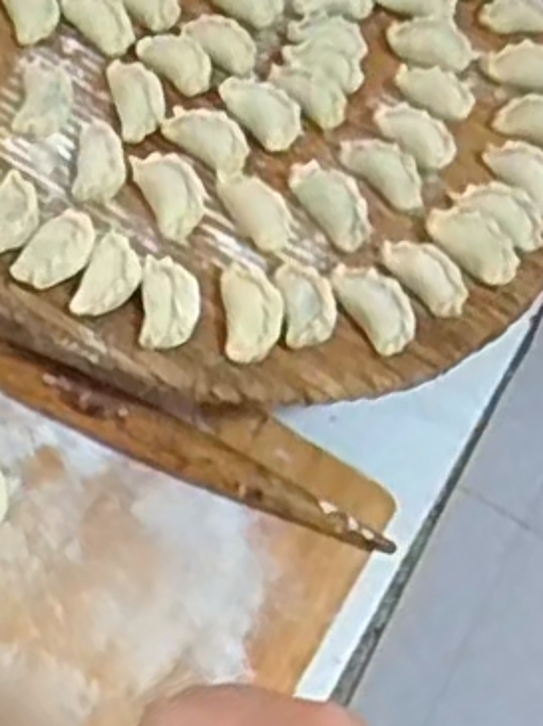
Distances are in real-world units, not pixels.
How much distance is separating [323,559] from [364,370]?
0.122 metres

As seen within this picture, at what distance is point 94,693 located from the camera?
628 millimetres

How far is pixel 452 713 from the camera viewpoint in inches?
56.03

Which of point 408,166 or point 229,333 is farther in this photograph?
point 408,166

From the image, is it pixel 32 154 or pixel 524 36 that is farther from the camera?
pixel 524 36

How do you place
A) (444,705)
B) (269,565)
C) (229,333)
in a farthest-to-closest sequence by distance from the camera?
(444,705)
(269,565)
(229,333)

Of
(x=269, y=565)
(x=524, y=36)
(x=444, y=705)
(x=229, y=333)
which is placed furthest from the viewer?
(x=444, y=705)

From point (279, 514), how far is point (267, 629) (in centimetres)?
6.4

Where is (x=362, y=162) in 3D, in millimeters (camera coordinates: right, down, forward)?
(56, -123, 705)

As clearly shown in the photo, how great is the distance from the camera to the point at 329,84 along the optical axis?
2.378 feet

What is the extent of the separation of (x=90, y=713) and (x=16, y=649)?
5.1 cm

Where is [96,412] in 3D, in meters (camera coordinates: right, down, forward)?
(-0.103, 0.029, 0.681)

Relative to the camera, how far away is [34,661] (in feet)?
2.072

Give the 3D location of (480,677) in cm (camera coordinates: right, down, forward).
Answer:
(24.4, 36.7, 145.2)

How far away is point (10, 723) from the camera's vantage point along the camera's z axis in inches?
24.15

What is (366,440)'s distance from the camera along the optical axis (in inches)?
30.67

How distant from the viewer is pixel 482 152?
73.5 cm

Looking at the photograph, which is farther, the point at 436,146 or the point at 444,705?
the point at 444,705

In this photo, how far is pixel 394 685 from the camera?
4.674 ft

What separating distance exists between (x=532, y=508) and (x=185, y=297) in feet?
3.561

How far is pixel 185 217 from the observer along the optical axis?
25.81 inches

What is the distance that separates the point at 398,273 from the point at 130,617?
0.796ft

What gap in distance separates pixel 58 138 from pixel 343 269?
19.0 cm
